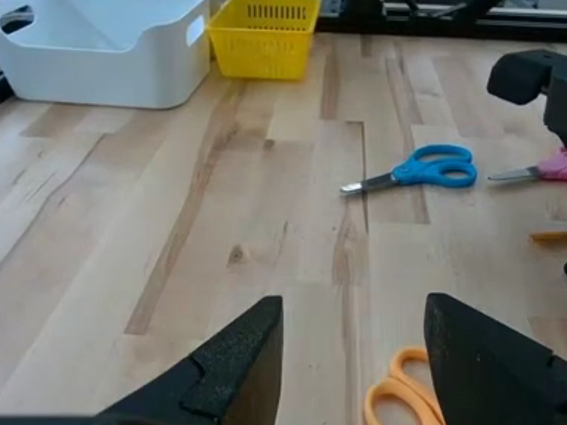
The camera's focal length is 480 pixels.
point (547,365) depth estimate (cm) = 7
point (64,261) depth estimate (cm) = 31
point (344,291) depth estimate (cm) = 28
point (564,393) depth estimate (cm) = 6
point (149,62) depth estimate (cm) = 45
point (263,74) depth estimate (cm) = 54
